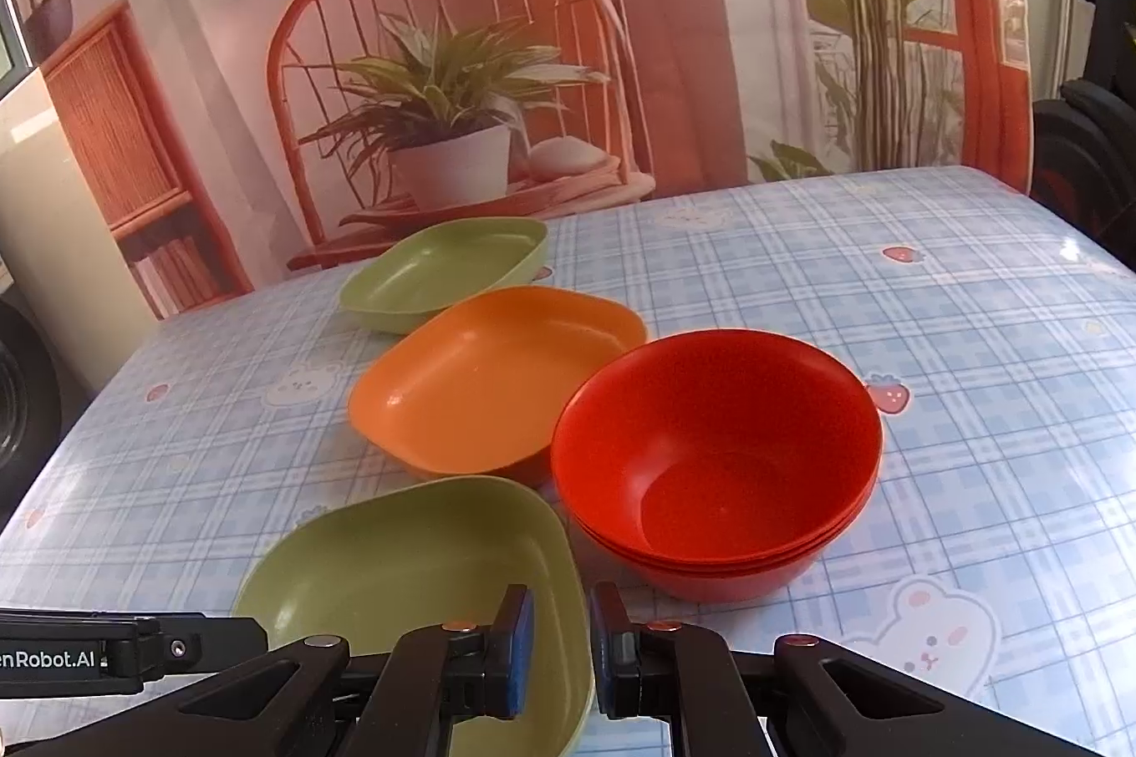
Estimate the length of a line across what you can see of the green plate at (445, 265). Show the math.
Real size ≈ 16.8 cm
Edges: (347, 309), (546, 226)
Apparent size = √((546 − 347)² + (309 − 226)²) = 216 px
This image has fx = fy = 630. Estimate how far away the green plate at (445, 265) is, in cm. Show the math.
Depth = focal length × real size / apparent size = 630 × 16.8 / 216 = 49.0 cm
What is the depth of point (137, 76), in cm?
55.6
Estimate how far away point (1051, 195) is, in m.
0.65
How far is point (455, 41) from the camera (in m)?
0.57
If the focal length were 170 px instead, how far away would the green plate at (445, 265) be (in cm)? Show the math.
Depth = focal length × real size / apparent size = 170 × 16.8 / 216 = 13.2 cm
